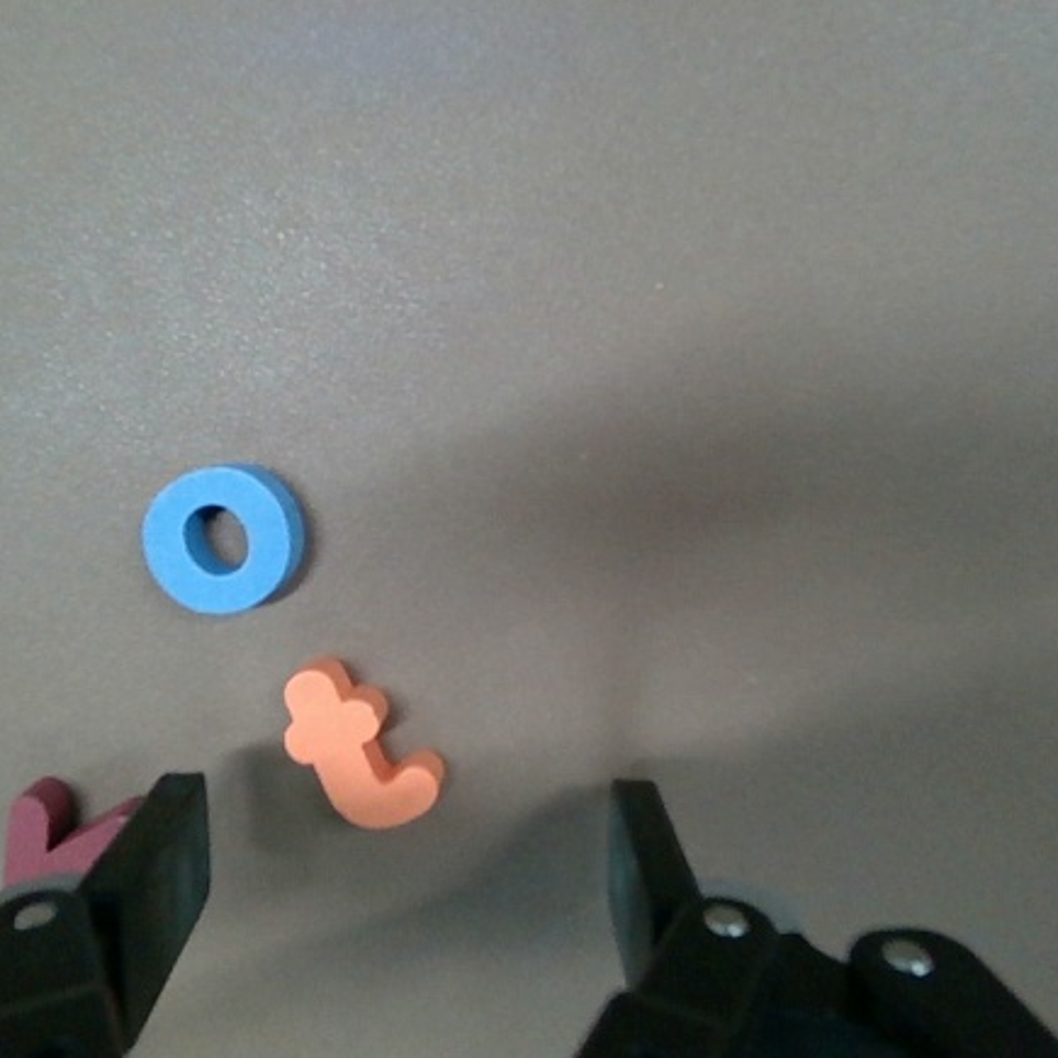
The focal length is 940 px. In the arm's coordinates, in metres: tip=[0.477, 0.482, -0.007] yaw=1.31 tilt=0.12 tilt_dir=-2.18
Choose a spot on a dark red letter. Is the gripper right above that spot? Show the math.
Dark red letter: at (52, 828)
Going straight down, the gripper lands at: (414, 819)
Error right in the picture ≈ -0.063 m
Error up in the picture ≈ -0.001 m
Picture right, in the arm's axes = (cos(yaw), sin(yaw)) = (cos(1.31), sin(1.31)) = (0.258, 0.966)
Picture up, in the arm's axes = (-sin(yaw), cos(yaw)) = (-0.966, 0.258)
Move = error right × picture right + error up × picture up = -0.063 × (0.258, 0.966) + (-0.001) × (-0.966, 0.258) = (-0.015, -0.061) m
Target = tip + move = (0.477, 0.482) + (-0.015, -0.061) = (0.462, 0.421) m
Distance to move = √((-0.015)² + (-0.061)²) = 0.063 m
Lined up (within 0.02 m)? 0.063 ≥ 0.02, so no
